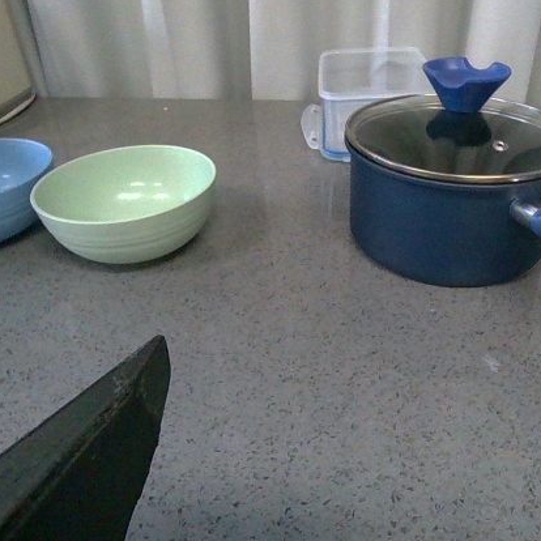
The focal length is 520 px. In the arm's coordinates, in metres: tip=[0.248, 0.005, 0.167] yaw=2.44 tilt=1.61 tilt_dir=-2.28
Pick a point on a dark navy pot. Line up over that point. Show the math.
Dark navy pot: at (435, 221)
Where the gripper would land: below the image
Error right in the image ~ 0.058 m
Error up in the image ~ 0.230 m
Image right, in the arm's axes = (cos(yaw), sin(yaw)) = (cos(2.44), sin(2.44)) = (-0.764, 0.645)
Image up, in the arm's axes = (-sin(yaw), cos(yaw)) = (-0.645, -0.764)
Move = error right * image right + error up * image up = 0.058 * (-0.764, 0.645) + 0.230 * (-0.645, -0.764) = (-0.193, -0.138) m
New position = tip + move = (0.248, 0.005) + (-0.193, -0.138) = (0.055, -0.133) m
Length of the move = sqrt((-0.193)**2 + (-0.138)**2) = 0.237 m
Lined up to begin with (within 0.02 m)? 0.237 >= 0.02, so no
